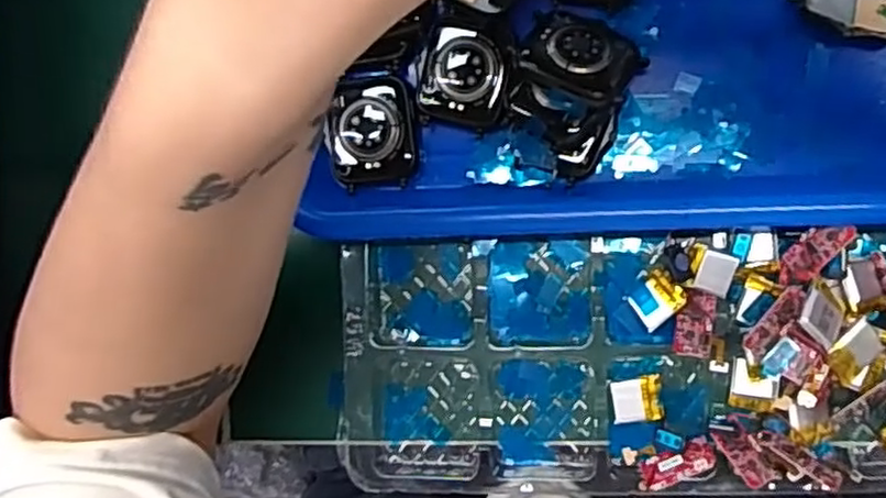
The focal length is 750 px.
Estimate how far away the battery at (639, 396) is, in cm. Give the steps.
Edge pixels: (610, 399), (660, 399)
Physical span ≈ 2.1 cm
Span in pixels = 660 - 610 = 50 px
Depth = focal length · physical span / span in pixels = 750 · 2.1 / 50 = 31.5 cm
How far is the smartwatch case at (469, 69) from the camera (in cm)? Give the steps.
Edge pixels: (466, 8), (466, 128)
Physical span ≈ 4.7 cm
Span in pixels = 128 - 8 = 120 px
Depth = focal length · physical span / span in pixels = 750 · 4.7 / 120 = 29.4 cm
